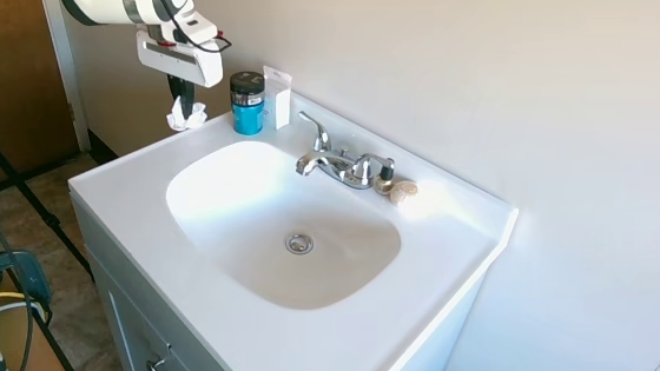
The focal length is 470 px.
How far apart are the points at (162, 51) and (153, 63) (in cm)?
4.2
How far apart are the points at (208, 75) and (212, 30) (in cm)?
8.0
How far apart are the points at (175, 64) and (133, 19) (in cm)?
15.6
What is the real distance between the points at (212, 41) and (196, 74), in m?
0.065
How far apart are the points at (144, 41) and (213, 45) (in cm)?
16.3
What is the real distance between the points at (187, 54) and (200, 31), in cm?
5.5
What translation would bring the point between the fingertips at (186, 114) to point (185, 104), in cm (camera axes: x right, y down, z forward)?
0.5, -1.9, -3.3
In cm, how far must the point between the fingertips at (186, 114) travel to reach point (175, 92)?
5.4
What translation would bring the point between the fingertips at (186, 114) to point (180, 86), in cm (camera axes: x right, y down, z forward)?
-0.1, -5.1, -5.1
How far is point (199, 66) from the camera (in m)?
0.805
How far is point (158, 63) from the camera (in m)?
0.887
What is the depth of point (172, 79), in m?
0.895
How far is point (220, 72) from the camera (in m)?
0.833
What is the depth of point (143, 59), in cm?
91.5
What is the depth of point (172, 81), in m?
0.898
